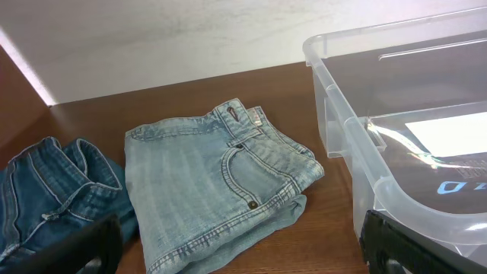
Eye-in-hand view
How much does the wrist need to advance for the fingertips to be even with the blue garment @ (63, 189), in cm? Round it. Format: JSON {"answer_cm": 17}
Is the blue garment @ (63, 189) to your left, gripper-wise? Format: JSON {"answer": true}
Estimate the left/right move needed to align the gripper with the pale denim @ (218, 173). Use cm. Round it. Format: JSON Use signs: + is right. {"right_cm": -3}
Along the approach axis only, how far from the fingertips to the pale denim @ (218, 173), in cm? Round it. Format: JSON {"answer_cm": 18}
